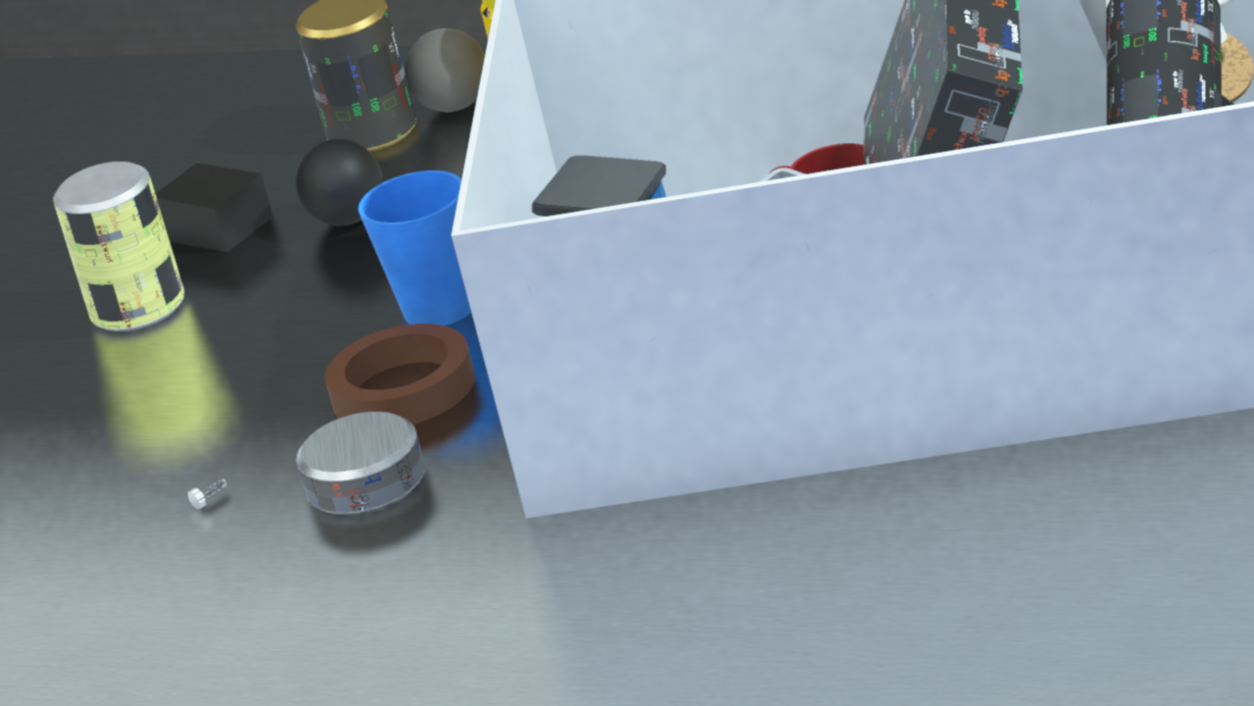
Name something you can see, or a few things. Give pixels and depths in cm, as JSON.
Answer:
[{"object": "ball", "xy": [445, 70], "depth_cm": 348.0}]

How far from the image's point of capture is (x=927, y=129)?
112.50 inches

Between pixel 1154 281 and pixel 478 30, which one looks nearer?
pixel 1154 281

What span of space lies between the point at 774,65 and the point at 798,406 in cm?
40.0

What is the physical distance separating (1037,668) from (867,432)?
285 millimetres

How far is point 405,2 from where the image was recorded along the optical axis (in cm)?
385.6

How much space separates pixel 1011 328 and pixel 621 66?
48.3cm

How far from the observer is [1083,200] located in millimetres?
2810

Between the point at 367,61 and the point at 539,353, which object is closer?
the point at 539,353

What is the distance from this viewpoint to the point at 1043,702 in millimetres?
2642

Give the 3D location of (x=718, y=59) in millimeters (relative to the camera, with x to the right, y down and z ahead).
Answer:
(67, -215, 3214)

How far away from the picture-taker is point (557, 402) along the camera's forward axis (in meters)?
2.908

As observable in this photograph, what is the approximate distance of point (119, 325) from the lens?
3.308m

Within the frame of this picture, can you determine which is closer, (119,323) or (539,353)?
(539,353)

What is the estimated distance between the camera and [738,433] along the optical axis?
291.2 cm

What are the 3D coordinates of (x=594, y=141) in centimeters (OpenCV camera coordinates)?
(-2.4, -15.7, 325.4)

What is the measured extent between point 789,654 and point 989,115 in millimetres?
382

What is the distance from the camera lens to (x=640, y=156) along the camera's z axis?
128.28 inches
